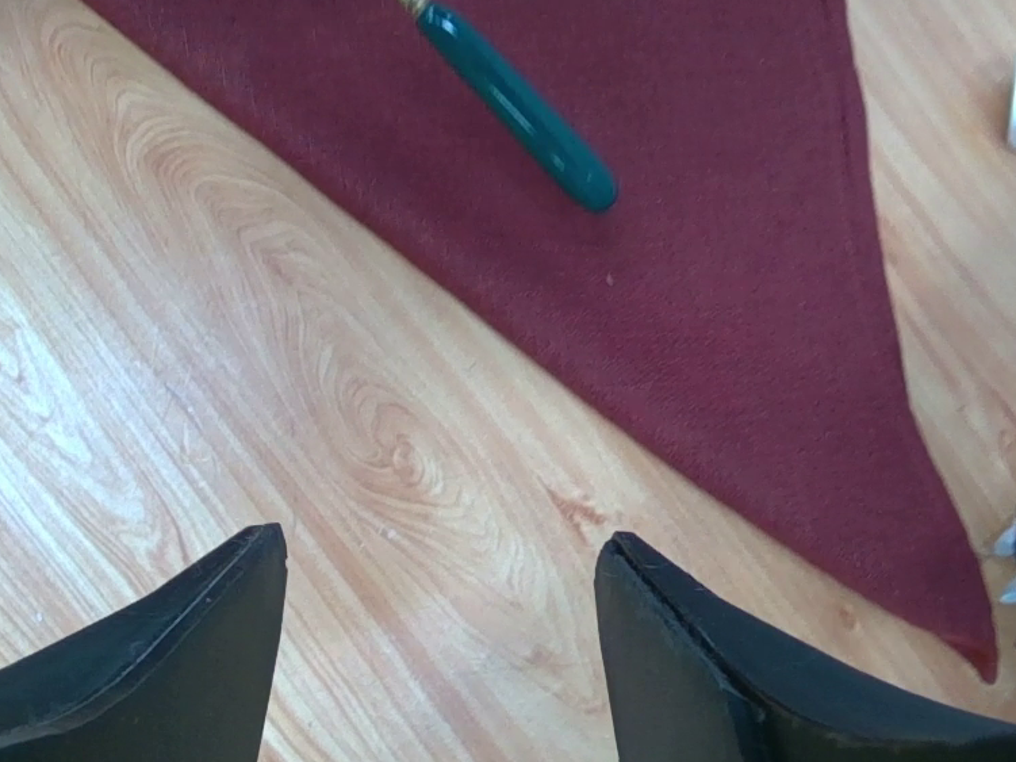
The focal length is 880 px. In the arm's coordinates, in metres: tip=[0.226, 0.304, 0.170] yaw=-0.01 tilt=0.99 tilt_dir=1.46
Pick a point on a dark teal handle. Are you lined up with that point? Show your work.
Dark teal handle: pixel (508, 92)
Spot straight below the gripper: (371, 546)
Gap right in the image ≈ 0.042 m
Gap up in the image ≈ 0.150 m
Image right, in the arm's axes = (cos(yaw), sin(yaw)) = (cos(-0.01), sin(-0.01)) = (1.000, -0.010)
Image up, in the arm's axes = (-sin(yaw), cos(yaw)) = (0.010, 1.000)
Move = gap right × image right + gap up × image up = 0.042 × (1.000, -0.010) + 0.150 × (0.010, 1.000) = (0.044, 0.150) m
Target = tip + move = (0.226, 0.304) + (0.044, 0.150) = (0.270, 0.454) m
Distance to move = √(0.044² + 0.150²) = 0.156 m
Lined up (within 0.02 m)? 0.156 ≥ 0.02, so no
